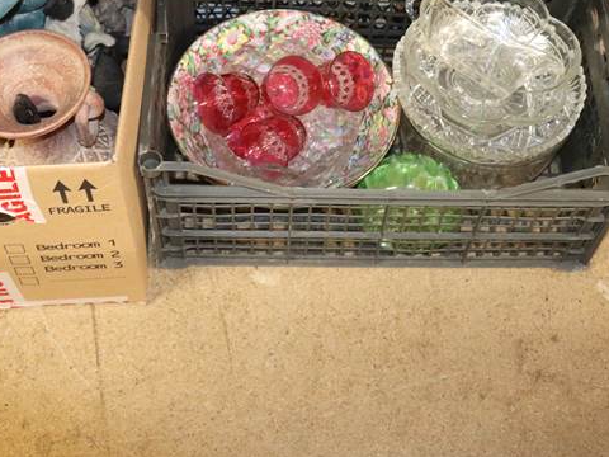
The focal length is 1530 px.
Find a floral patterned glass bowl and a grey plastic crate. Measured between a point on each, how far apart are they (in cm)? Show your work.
Floral patterned glass bowl: pixel (324, 126), depth ≈ 188.4 cm
Grey plastic crate: pixel (379, 216), depth ≈ 180.2 cm
Gap in the image plane ≈ 12.2 cm
Depth gap = 188.4 − 180.2 = 8.2 cm
Distance = √(gap in the image plane² + depth gap²) = √(12.2² + 8.2²) = 14.7 cm
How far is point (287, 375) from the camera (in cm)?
181.7
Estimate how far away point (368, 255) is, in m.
1.888
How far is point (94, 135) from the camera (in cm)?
177.7
